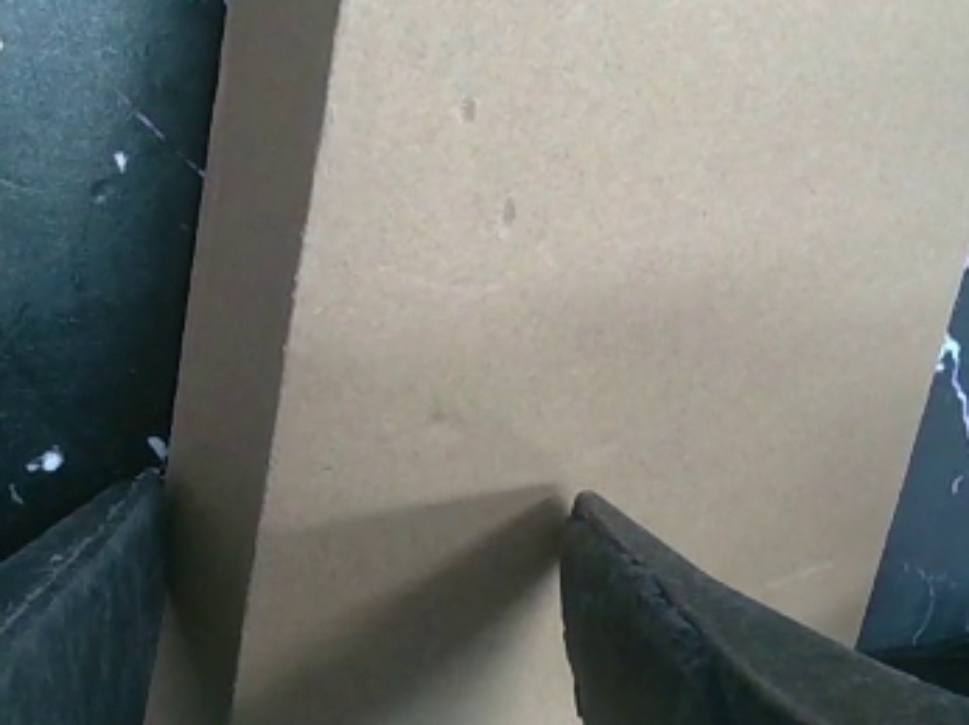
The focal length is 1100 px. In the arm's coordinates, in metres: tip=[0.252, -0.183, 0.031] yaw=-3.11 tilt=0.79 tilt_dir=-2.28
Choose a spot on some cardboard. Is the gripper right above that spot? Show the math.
Cardboard: pixel (631, 4)
Spot straight below the gripper: (358, 516)
Error right in the picture: about 0.029 m
Error up in the picture: about 0.066 m
Picture right, in the arm's axes = (cos(yaw), sin(yaw)) = (cos(-3.11), sin(-3.11)) = (-1.000, -0.032)
Picture up, in the arm's axes = (-sin(yaw), cos(yaw)) = (0.032, -1.000)
Move = error right * picture right + error up * picture up = 0.029 * (-1.000, -0.032) + 0.066 * (0.032, -1.000) = (-0.027, -0.067) m
Goal = tip + move = (0.252, -0.183) + (-0.027, -0.067) = (0.225, -0.250) m
Length of the move = sqrt((-0.027)^2 + (-0.067)^2) = 0.072 m
Lined up (within 0.02 m)? 0.072 >= 0.02, so no
